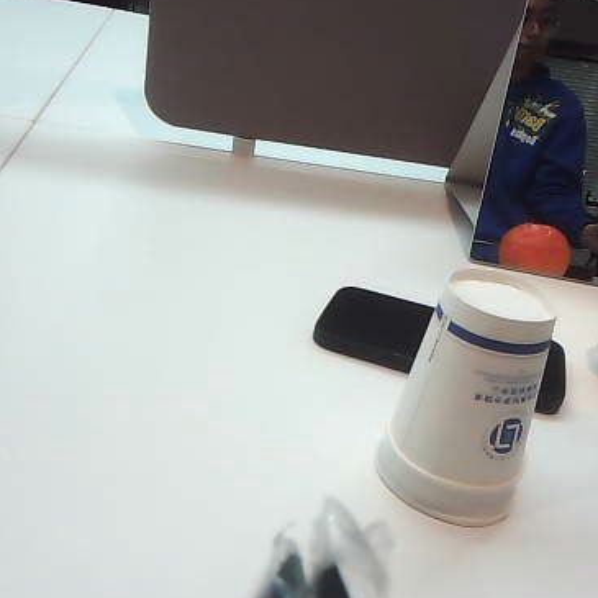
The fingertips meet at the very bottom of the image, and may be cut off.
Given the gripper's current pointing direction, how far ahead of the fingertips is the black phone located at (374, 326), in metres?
Estimated 0.34 metres.

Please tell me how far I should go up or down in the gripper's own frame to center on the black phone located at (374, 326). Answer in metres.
The gripper should go 0.18 metres down.

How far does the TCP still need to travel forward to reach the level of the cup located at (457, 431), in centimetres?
20 centimetres forward.

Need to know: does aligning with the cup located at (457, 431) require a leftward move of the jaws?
No

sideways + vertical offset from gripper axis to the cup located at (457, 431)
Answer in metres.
You'd move 0.04 metres right and 0.14 metres down.

